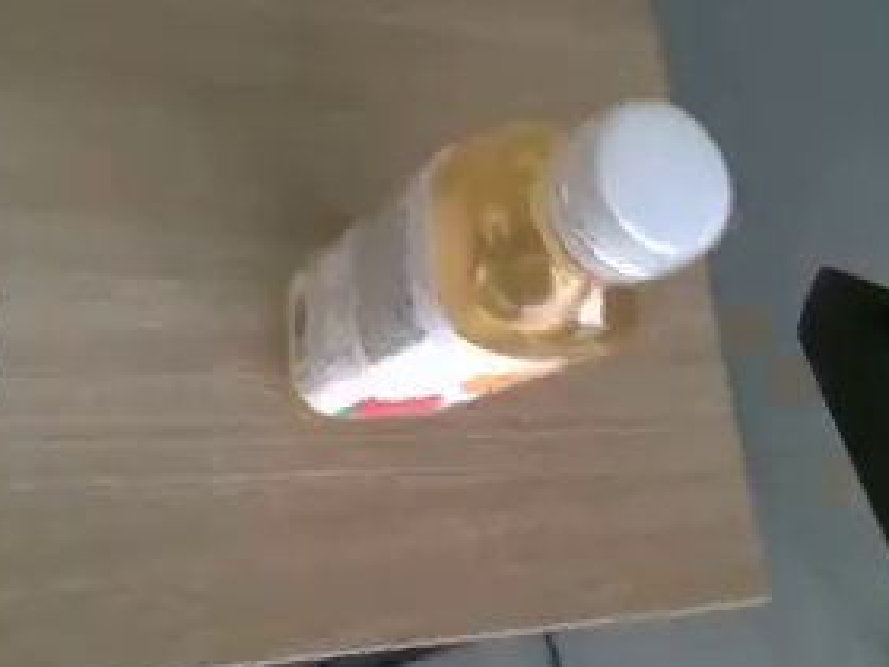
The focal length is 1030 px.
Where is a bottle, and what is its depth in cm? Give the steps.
Pixel: (465, 290)
Opposite edges: (462, 141), (543, 372)
Span in pixels = √((543 - 462)² + (372 - 141)²) = 245 px
Actual span ≈ 6.5 cm
Distance from the camera = focal length · actual span / span in pixels = 1030 · 6.5 / 245 = 27.3 cm
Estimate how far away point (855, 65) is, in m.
1.784
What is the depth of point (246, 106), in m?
0.420
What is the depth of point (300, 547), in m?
0.376
